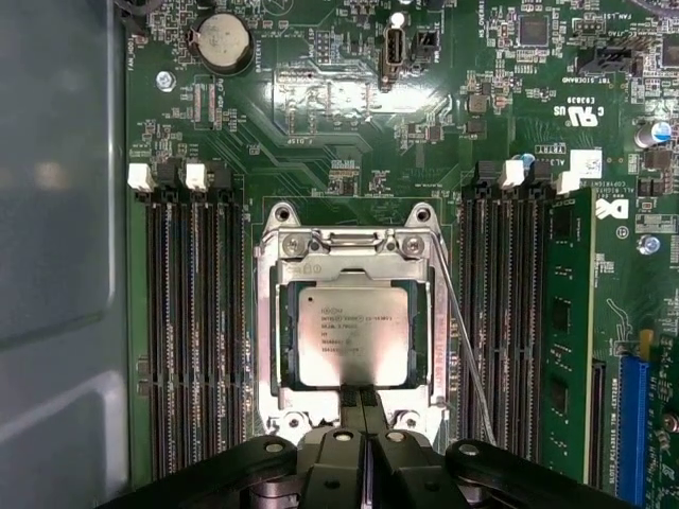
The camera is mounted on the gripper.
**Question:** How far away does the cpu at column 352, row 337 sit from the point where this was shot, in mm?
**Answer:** 164 millimeters

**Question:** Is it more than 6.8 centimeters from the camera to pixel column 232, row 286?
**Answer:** Yes

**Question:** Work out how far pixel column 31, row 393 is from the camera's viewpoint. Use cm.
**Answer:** 12.0 centimeters

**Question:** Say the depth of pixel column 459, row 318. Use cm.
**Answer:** 17.1 centimeters

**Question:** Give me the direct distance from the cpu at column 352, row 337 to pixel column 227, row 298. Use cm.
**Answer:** 5.2 centimeters

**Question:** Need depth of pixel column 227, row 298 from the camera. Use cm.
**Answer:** 16.9 centimeters

